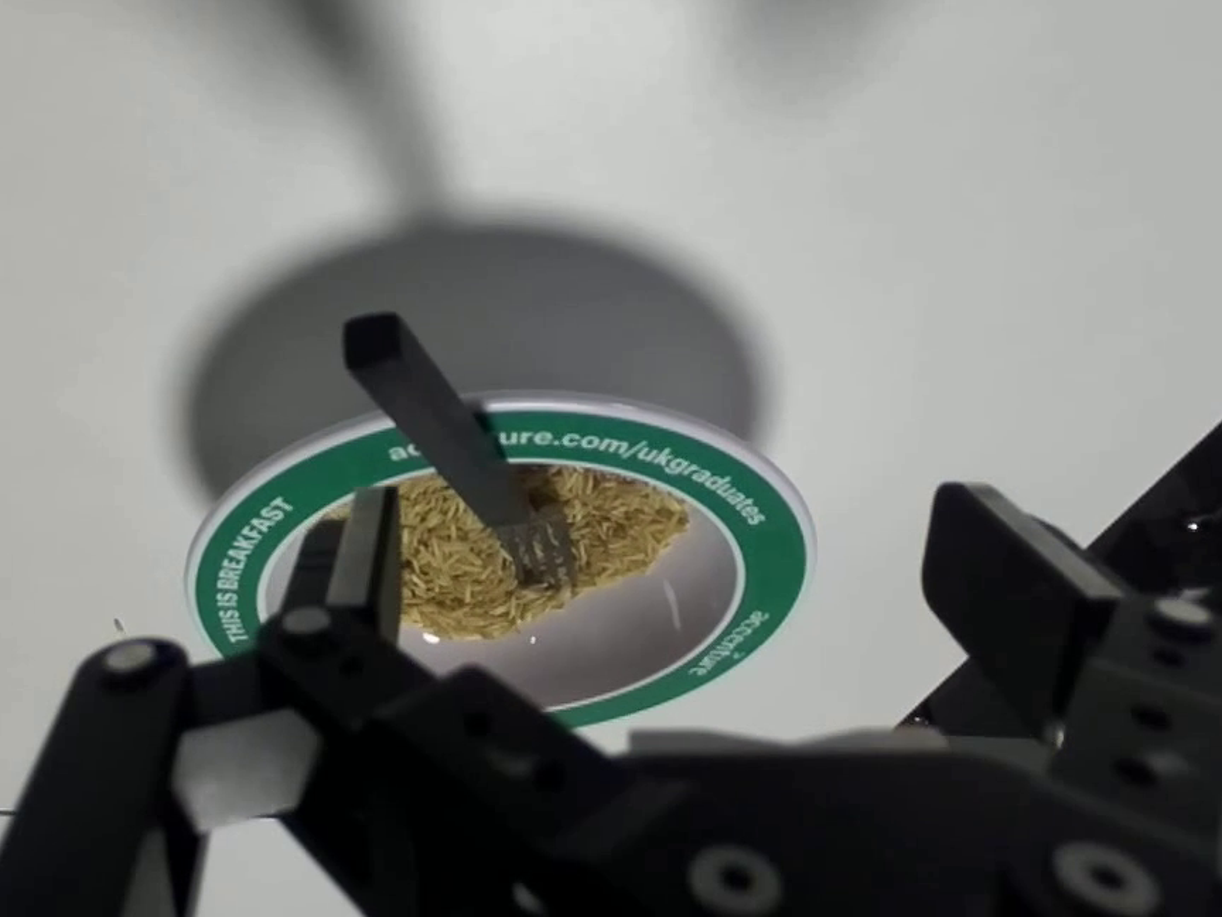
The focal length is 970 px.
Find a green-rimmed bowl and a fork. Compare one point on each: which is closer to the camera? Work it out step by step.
Green-rimmed bowl: at (777, 542), depth ≈ 24.4 cm
Fork: at (466, 459), depth ≈ 18.5 cm
Compare the depths: 18.5 < 24.4
Closer to the camera: fork
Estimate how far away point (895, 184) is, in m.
0.223
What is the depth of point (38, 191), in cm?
21.4
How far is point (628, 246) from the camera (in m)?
0.233
